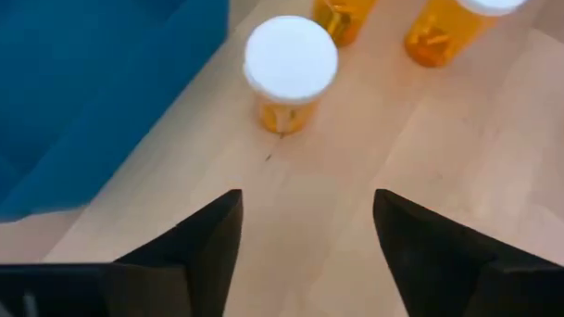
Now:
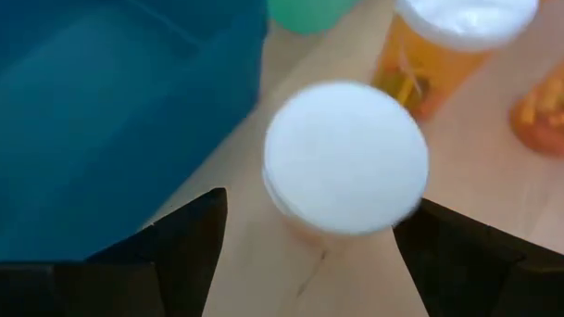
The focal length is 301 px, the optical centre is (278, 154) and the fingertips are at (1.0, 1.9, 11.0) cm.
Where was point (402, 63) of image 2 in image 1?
[327, 2]
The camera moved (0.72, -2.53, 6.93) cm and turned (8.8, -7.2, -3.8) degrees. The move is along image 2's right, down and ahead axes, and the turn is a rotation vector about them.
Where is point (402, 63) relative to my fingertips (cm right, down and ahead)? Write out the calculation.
Match in image 1: (327, 2)
Lens distortion: small
With the camera's turn undone = (327, 2) rotated by (-8.8, 7.2, 3.8) degrees = (371, 57)
Disparity in x = 371 - 402 = -31 px
Pixels from centre = 371 - 278 = 93 px
Depth = (focal length * move right - pixels from centre * move ahead) / disparity = (301 * 0.72 - 93 * 6.93) / (-31) = (216.72 - 644.49) / (-31) = -427.77 / (-31) = 13.8 cm
Right of the camera = (x - centre x) * depth / focal length = (402 - 278) * 13.8 / 301 = 5.7 cm
Down from the camera = (y - centre y) * depth / focal length = (63 - 154) * 13.8 / 301 = -4.2 cm
From the fingertips = (right, down, depth) - fingertips = (5.7, -4.2, 13.8) - (1.0, 1.9, 11.0) = (4.7, -6.1, 2.8) cm
Between the fingers? no
